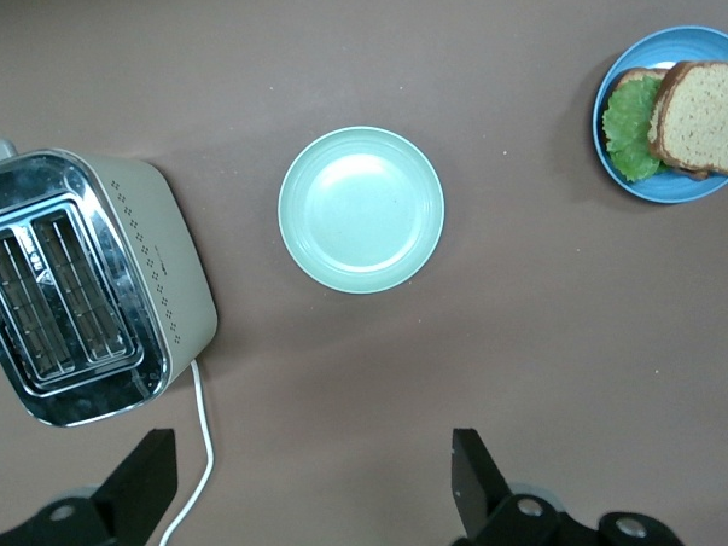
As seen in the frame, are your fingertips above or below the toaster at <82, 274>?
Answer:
Below.
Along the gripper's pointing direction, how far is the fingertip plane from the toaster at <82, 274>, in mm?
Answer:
269 millimetres.
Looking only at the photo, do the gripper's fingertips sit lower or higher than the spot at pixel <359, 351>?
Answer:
Lower.
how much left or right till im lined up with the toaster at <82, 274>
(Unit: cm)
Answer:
Left by 23.3 centimetres.
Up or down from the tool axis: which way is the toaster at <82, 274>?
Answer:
Up.
